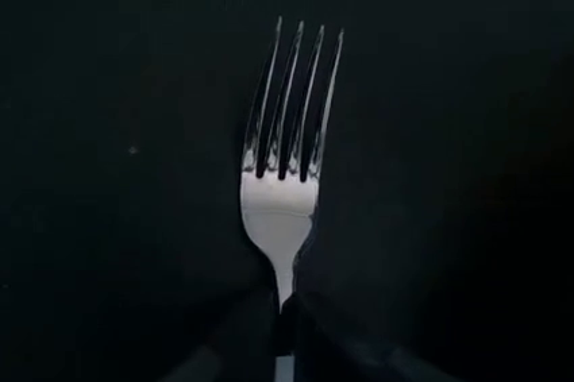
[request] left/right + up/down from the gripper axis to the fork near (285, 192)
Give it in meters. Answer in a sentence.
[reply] It's 0.002 metres to the left and 0.028 metres up in the gripper's frame.
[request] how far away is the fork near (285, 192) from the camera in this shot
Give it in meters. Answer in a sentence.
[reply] The fork near (285, 192) sits about 0.113 metres away.
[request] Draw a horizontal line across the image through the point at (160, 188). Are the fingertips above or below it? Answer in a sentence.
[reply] In the image, the fingertips are below the point at (160, 188).
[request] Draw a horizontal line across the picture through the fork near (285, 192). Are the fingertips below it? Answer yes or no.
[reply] Yes.
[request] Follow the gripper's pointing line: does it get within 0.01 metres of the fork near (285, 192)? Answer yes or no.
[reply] No.
